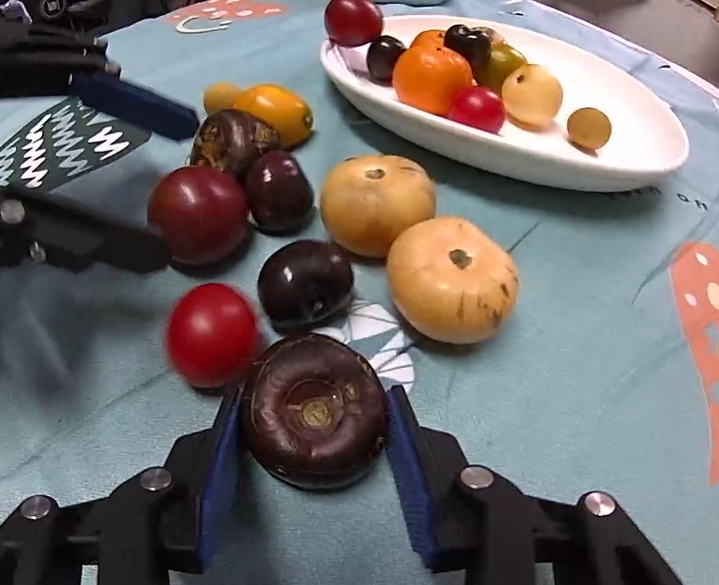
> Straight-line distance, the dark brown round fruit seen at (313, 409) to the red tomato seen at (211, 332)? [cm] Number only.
3.5
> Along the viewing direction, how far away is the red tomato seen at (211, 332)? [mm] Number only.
111
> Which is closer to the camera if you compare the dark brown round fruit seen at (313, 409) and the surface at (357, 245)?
dark brown round fruit seen at (313, 409)
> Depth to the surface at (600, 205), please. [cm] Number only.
19.5
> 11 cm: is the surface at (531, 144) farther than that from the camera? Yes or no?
Yes.
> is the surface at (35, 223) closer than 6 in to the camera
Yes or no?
Yes.
